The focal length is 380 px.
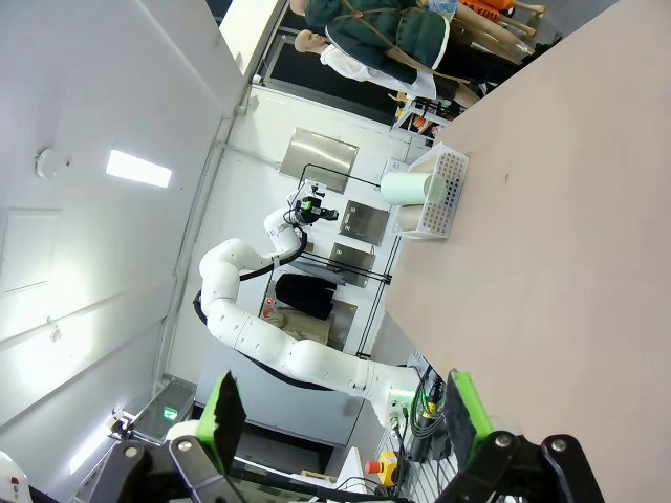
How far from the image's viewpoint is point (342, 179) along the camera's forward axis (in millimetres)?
4265

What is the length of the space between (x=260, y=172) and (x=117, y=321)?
7.547 feet

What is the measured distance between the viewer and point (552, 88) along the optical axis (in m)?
0.485

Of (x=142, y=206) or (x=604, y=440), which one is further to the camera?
(x=142, y=206)

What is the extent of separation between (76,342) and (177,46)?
85.85 inches

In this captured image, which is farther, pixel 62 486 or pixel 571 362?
pixel 62 486

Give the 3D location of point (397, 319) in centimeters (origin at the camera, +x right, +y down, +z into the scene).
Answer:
(15.0, 14.8, 99.1)

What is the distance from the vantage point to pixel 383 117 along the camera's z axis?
168.74 inches

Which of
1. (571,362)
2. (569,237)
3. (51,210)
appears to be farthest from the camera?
(51,210)

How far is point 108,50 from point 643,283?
2.337 meters

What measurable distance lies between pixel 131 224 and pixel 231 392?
288.8 cm

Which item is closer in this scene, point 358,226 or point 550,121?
point 550,121

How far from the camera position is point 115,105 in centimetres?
187.2

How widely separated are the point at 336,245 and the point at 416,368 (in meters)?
3.255

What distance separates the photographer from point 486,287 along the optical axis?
0.562 m

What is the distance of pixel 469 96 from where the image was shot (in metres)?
2.374

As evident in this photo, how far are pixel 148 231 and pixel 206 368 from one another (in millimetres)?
1766

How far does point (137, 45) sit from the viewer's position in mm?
1801

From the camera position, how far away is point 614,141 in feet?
1.071

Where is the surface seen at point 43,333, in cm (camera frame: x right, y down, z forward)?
(-171.6, 40.8, 169.2)

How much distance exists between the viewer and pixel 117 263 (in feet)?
8.215

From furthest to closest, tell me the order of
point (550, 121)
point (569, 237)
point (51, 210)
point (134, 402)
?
point (134, 402) > point (51, 210) > point (550, 121) > point (569, 237)

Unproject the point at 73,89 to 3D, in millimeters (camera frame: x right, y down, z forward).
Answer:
(-1346, -874, 1437)
